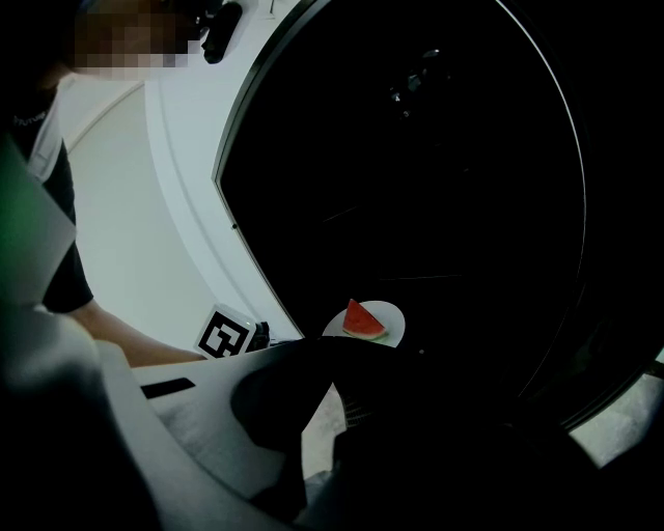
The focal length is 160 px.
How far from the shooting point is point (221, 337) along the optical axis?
0.526ft

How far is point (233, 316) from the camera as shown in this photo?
0.172 metres

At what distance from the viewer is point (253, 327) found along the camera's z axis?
17.3cm

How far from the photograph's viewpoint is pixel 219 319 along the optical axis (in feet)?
0.549

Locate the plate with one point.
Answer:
(382, 314)

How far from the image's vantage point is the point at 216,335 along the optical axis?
160mm

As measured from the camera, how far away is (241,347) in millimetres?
160
